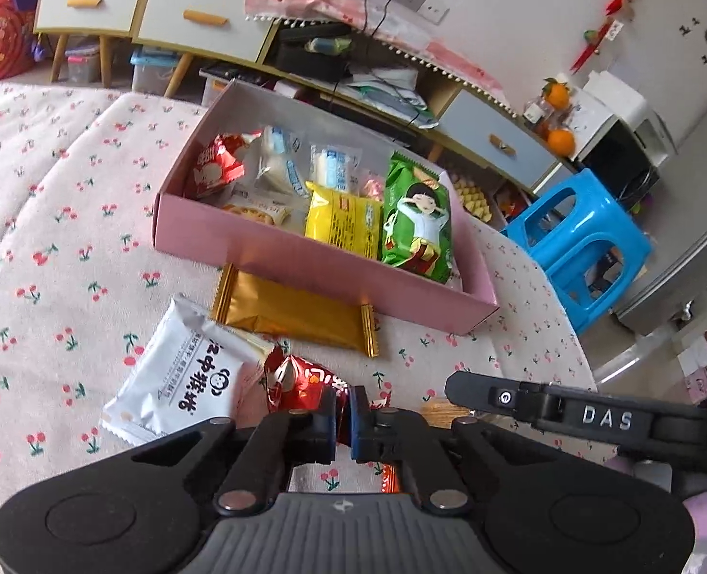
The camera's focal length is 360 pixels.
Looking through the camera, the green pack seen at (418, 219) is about 0.242 m away.
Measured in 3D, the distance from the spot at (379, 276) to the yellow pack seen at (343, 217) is 0.052 m.
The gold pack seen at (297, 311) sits 0.208 m from the camera.
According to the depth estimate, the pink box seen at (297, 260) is 0.210 m from the camera.
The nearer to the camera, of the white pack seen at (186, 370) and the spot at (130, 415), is the spot at (130, 415).
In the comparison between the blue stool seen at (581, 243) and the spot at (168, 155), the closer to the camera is the spot at (168, 155).
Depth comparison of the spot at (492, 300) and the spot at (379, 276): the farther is the spot at (492, 300).
